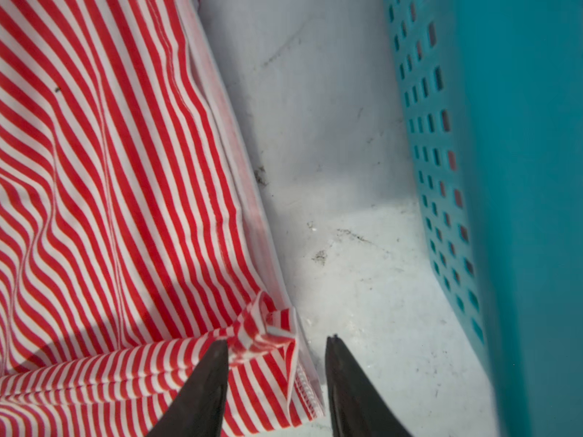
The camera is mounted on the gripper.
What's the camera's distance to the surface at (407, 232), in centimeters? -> 14.2 centimeters
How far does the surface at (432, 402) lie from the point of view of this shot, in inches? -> 6.5 inches
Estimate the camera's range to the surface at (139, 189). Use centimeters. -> 13.1 centimeters
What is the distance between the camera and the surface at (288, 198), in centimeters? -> 13.8 centimeters
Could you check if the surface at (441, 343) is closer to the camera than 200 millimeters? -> yes
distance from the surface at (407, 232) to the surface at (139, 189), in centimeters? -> 15.2 centimeters
